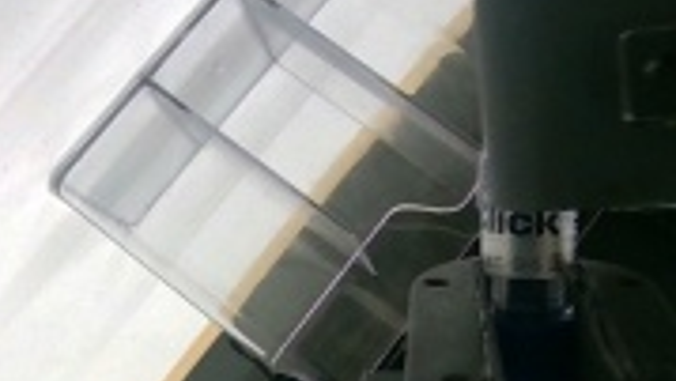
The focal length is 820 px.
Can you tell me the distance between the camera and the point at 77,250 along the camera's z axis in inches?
11.24

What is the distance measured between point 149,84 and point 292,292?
0.077 meters

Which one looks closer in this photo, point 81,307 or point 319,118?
point 319,118

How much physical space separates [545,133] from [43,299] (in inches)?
9.26

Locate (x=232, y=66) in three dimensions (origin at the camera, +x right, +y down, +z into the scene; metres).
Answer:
(-0.030, -0.036, 0.252)

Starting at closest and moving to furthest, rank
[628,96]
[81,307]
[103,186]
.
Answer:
[628,96], [103,186], [81,307]

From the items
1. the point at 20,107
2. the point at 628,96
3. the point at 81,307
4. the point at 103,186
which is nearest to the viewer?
the point at 628,96

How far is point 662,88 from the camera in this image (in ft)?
0.259

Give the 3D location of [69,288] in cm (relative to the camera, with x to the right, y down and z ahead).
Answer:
(-9.1, 3.5, 29.5)

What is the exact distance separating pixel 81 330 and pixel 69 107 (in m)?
0.111

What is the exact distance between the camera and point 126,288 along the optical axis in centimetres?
32.8

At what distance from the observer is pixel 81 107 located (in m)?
0.244

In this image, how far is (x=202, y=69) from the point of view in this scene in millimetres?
254

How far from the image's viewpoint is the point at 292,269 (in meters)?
0.230

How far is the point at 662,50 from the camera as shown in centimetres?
7.8

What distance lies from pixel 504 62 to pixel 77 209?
18.7cm

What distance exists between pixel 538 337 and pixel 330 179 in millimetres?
151

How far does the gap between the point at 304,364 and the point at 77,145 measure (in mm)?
92

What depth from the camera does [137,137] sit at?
251 mm

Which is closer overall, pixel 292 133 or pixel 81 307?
pixel 292 133

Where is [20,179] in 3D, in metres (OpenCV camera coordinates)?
(-0.086, -0.002, 0.242)

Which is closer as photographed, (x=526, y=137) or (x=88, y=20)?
(x=526, y=137)

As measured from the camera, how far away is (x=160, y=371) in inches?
16.05
